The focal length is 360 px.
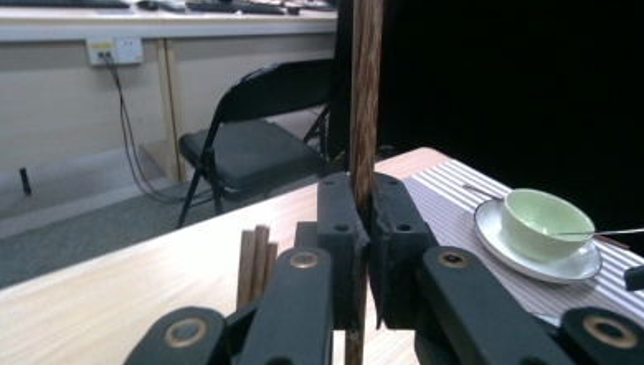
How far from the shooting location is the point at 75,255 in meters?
1.27

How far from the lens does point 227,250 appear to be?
19.08 inches

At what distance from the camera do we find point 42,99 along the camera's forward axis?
46.56 inches

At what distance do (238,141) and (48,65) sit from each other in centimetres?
64.3

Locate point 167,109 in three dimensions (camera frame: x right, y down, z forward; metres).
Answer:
(-0.641, -0.302, 1.484)

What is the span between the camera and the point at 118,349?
35.5 centimetres

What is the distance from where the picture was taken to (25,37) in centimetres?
105.5

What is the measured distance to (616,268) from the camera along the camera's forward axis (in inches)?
21.32

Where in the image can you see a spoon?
[629,230]

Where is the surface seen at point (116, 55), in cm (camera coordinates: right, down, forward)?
(-70.6, -43.7, 122.2)

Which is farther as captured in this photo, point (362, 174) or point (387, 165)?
point (387, 165)

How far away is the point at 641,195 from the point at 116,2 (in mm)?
1862

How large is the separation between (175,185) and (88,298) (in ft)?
4.46

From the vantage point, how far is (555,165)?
1234 millimetres

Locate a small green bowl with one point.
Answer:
(544,222)

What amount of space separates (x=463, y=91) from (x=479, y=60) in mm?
133

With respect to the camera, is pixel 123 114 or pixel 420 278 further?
pixel 123 114

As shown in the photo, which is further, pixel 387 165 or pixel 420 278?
pixel 387 165

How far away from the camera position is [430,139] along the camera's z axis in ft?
5.30
